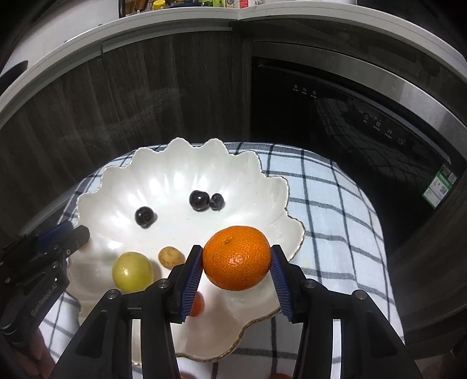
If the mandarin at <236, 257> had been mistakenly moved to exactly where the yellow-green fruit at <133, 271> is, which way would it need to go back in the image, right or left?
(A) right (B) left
(A)

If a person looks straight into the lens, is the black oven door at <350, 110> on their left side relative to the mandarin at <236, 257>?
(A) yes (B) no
(A)

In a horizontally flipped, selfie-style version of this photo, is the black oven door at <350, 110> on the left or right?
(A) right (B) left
(B)

